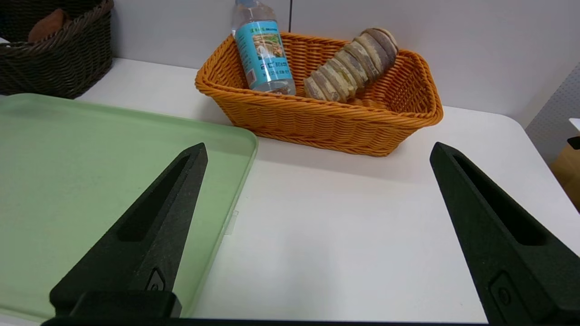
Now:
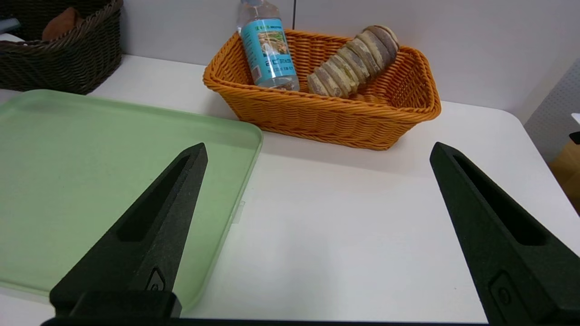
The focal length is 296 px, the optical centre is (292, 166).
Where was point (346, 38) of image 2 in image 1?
[344, 41]
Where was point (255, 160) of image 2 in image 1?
[250, 167]
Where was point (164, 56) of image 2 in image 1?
[157, 60]
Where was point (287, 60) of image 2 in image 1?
[282, 64]
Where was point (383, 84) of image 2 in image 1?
[381, 89]
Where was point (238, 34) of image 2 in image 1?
[232, 37]
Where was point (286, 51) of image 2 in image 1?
[282, 54]
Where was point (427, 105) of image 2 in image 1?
[429, 110]
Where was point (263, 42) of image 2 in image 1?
[258, 45]
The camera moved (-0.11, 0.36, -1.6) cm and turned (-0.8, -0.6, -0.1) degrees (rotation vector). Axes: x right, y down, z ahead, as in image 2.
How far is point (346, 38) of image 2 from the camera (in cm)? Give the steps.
Same point in image 1: (344, 41)
Lens distortion: small
With the camera's turn undone = (344, 41) rotated by (0.8, 0.6, 0.1) degrees = (348, 36)
Disparity in x = 348 - 346 = 2 px, too small to triangulate
Depth by eye: about 46.0 cm
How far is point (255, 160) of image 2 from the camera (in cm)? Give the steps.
Same point in image 1: (250, 167)
Lens distortion: small
With the camera's turn undone = (250, 167) rotated by (0.8, 0.6, 0.1) degrees = (253, 163)
Disparity in y = 163 - 160 = 3 px, too small to triangulate
Depth by eye: about 38.3 cm
